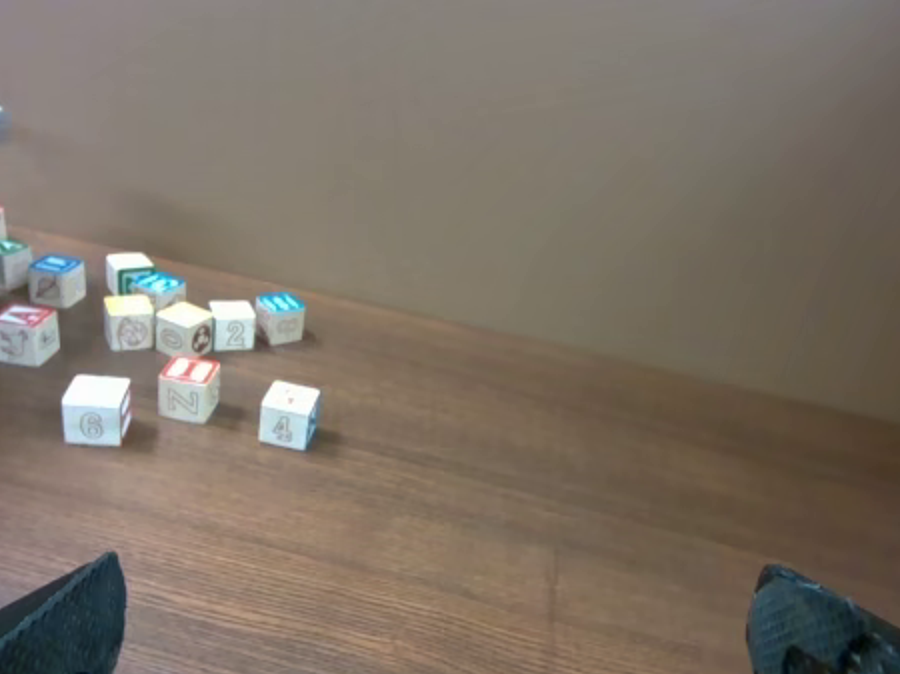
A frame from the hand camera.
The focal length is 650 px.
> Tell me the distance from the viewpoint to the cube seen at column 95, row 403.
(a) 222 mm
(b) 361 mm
(b) 361 mm
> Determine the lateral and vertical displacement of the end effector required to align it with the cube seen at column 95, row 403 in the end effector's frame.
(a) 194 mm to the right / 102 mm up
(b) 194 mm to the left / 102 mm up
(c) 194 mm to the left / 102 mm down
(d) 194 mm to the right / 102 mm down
(c) 194 mm to the left / 102 mm down
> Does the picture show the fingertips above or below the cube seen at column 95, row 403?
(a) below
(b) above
(a) below
